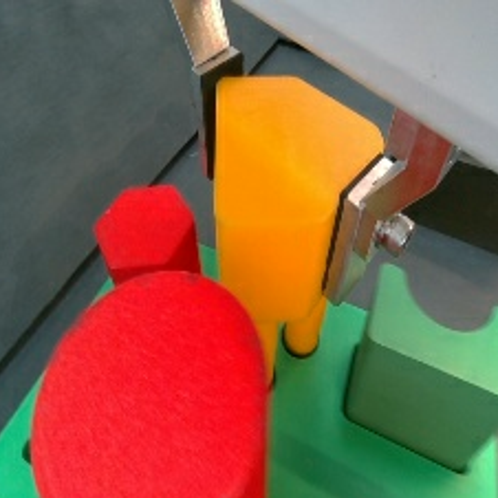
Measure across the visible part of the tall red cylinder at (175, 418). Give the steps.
True size ≈ 4.6 cm
Opposite edges: (34, 418), (265, 418)
Size in the image = 265 - 34 = 231 px
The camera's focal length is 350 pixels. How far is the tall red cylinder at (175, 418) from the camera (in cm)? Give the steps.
Depth = focal length * true size / size in the image = 350 * 4.6 / 231 = 7.0 cm
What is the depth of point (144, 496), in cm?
6.1
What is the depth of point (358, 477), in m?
0.16
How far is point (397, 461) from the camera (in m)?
0.16
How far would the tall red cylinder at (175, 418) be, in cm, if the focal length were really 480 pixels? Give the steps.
Depth = focal length * true size / size in the image = 480 * 4.6 / 231 = 9.6 cm
